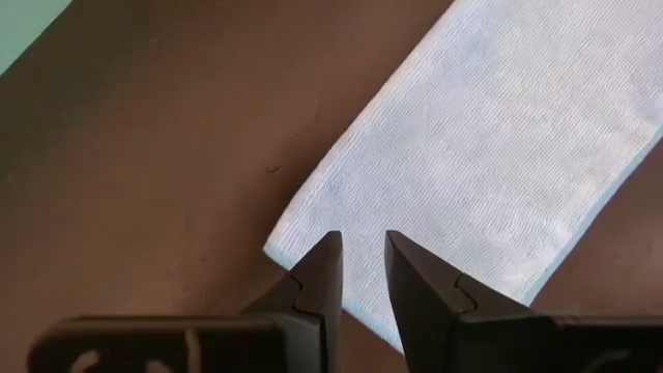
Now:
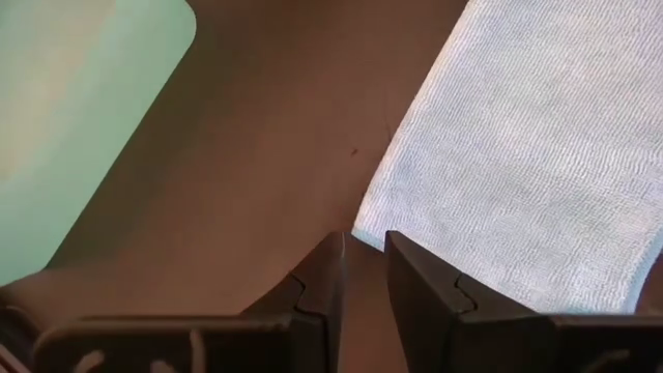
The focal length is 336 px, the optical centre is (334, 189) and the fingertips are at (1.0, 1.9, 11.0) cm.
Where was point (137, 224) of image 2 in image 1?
out of view
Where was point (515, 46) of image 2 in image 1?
[459, 90]
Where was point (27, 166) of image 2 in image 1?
out of view
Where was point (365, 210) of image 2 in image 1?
[283, 228]
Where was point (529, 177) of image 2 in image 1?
[448, 219]
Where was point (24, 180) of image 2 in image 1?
out of view
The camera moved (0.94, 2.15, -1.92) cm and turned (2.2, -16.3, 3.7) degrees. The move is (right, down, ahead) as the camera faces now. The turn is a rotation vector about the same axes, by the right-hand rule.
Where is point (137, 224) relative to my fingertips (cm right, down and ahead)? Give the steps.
Match in image 1: out of view, so can't triangulate
Estimated depth ≈ 24.2 cm
Right of the camera = (x − centre x) × depth / focal length = (137 − 334) × 24.2 / 336 = -14.2 cm
Down from the camera = (y − centre y) × depth / focal length = (224 − 189) × 24.2 / 336 = 2.5 cm
From the fingertips = (right, down, depth) − fingertips = (-14.2, 2.5, 24.2) − (1.0, 1.9, 11.0) = (-15.2, 0.6, 13.2) cm
Between the fingers? no
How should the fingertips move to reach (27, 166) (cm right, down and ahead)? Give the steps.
Match in image 1: out of view, so can't triangulate
Estimated depth ≈ 19.3 cm
Right of the camera ≈ -17.9 cm
Down from the camera ≈ -1.3 cm
From the fingertips = (right, down, depth) − fingertips = (-17.9, -1.3, 19.3) − (1.0, 1.9, 11.0) = (-18.9, -3.2, 8.3) cm
Between the fingers? no
